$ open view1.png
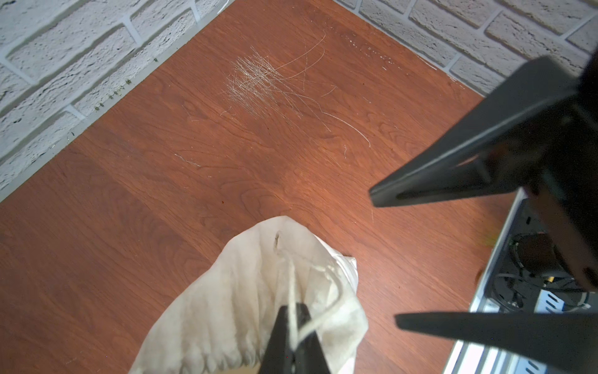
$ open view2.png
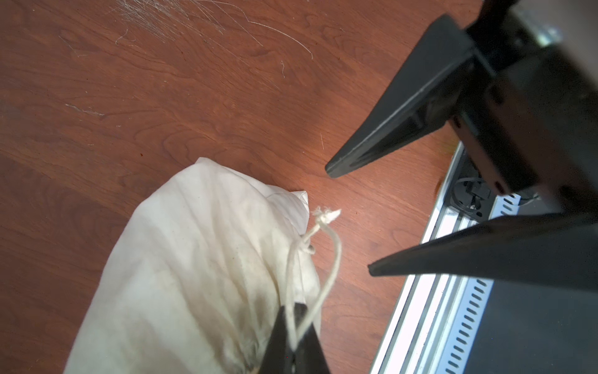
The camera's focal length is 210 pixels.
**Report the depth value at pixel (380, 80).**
around 34.7 centimetres

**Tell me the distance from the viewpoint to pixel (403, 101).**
around 9.2 centimetres

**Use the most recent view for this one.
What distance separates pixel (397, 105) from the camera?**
around 9.3 centimetres

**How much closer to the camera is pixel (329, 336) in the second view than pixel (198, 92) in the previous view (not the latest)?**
11.7 centimetres

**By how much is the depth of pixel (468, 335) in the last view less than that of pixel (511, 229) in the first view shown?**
6.0 centimetres

